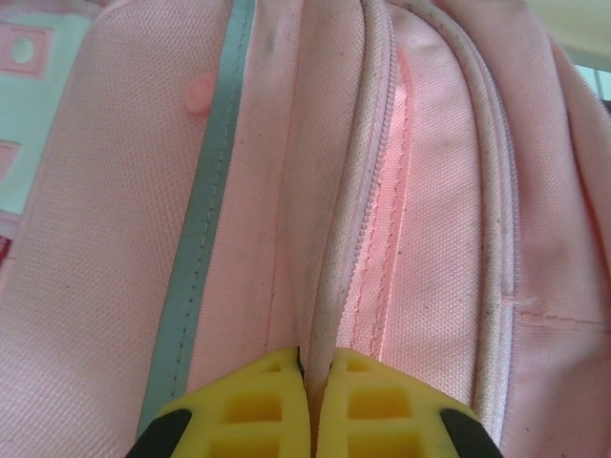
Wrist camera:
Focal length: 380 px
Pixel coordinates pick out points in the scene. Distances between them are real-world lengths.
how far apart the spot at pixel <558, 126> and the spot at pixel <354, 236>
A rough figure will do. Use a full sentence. The spot at pixel <354, 236> lies at a distance from the spot at pixel <558, 126> of about 85 mm.
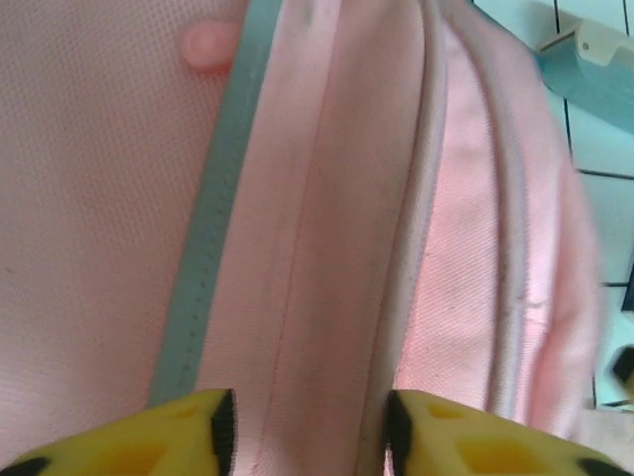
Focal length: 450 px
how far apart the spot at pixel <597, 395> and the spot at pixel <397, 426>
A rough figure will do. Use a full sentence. The spot at pixel <397, 426> lies at a distance from the spot at pixel <597, 395> of about 369 mm.
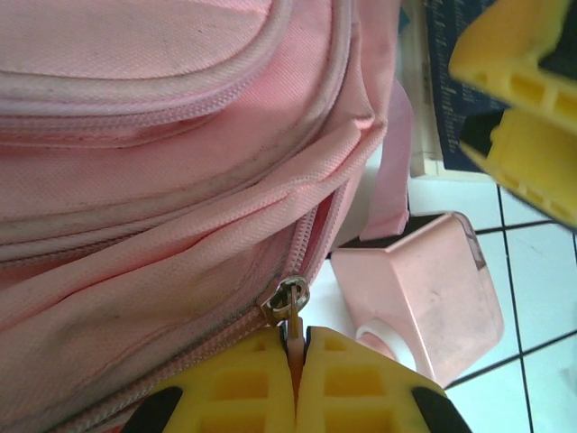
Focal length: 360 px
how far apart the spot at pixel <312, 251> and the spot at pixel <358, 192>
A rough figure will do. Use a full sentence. The spot at pixel <358, 192> lies at a distance from the spot at pixel <312, 251> of about 122 mm.
